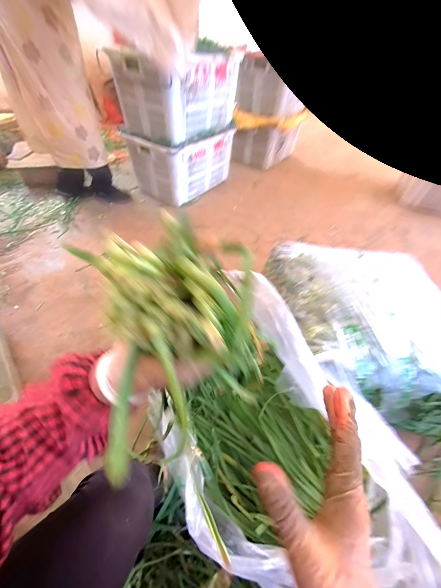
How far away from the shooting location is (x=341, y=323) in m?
0.628

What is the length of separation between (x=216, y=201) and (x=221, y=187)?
0.177m

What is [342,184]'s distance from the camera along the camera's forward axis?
1801mm

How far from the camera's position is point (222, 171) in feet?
5.306

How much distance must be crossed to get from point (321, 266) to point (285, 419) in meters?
0.472

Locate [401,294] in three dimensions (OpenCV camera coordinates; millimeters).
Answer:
(544, 1, 699)

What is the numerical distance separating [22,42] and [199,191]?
0.944 m

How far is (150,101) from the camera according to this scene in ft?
3.778

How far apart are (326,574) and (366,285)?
2.279ft

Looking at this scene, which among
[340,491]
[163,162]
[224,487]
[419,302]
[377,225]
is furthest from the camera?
[377,225]

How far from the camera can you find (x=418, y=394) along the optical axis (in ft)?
1.950

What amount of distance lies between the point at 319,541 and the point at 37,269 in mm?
1326

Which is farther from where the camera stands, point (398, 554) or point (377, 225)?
point (377, 225)

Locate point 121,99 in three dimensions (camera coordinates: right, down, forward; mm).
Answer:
(-519, -1014, 1216)

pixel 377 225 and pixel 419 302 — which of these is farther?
pixel 377 225

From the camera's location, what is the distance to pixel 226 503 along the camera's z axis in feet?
1.471

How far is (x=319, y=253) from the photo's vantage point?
0.809 meters

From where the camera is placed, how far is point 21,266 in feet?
3.588

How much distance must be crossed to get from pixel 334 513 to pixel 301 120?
2.422 m

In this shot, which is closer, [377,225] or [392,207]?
[377,225]

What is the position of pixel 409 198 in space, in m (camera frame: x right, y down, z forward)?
(1.326, -0.667, 1.631)

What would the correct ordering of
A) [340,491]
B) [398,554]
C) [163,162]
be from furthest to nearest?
1. [163,162]
2. [398,554]
3. [340,491]

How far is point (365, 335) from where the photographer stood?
0.610m
